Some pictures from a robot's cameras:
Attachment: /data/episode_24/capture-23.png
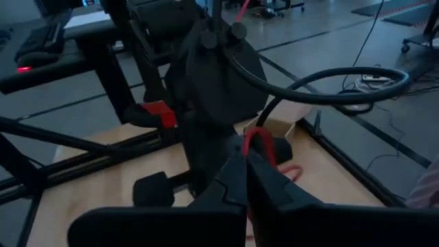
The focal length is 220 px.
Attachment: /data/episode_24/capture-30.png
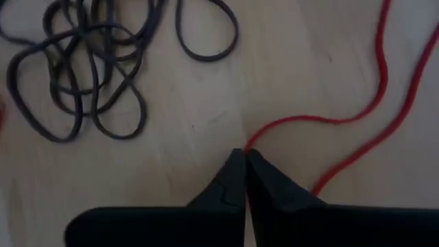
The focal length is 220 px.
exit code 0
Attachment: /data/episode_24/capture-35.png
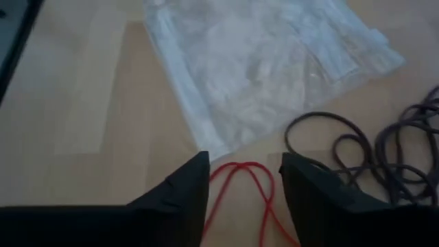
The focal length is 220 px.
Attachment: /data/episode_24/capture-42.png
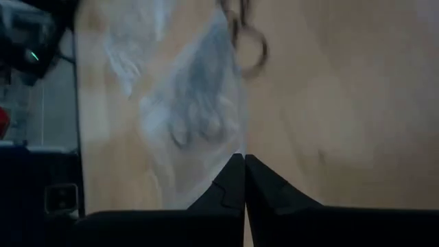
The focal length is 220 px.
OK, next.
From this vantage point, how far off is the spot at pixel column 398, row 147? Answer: approximately 11.3 cm
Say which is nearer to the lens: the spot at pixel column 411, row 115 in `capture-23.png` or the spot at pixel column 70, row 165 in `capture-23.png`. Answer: the spot at pixel column 70, row 165 in `capture-23.png`
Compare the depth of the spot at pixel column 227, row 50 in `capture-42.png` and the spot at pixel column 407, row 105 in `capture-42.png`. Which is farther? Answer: the spot at pixel column 227, row 50 in `capture-42.png`
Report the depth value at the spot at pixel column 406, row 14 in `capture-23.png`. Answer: approximately 317.2 cm
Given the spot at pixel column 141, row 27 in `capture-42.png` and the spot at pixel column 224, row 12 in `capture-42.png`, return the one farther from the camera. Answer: the spot at pixel column 141, row 27 in `capture-42.png`
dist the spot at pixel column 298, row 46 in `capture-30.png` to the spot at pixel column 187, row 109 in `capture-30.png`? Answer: approximately 6.5 cm
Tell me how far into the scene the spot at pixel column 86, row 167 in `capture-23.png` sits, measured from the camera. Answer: approximately 60.7 cm
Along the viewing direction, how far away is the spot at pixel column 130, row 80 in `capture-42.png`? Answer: approximately 30.8 cm
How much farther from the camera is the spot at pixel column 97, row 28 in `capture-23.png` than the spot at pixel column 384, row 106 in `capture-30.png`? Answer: 64.8 cm
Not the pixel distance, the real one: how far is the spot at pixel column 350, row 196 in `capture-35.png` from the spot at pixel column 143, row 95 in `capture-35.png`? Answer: approximately 16.5 cm
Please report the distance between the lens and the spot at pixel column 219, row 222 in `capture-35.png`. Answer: approximately 13.9 cm
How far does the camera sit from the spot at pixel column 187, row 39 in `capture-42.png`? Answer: approximately 23.4 cm
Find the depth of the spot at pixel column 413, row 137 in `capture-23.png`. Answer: approximately 148.7 cm
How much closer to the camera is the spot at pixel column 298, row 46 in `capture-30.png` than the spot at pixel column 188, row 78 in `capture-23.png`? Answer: 4.7 cm
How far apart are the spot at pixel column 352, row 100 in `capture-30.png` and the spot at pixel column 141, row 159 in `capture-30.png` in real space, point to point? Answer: approximately 11.2 cm
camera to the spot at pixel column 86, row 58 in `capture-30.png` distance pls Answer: approximately 12.2 cm
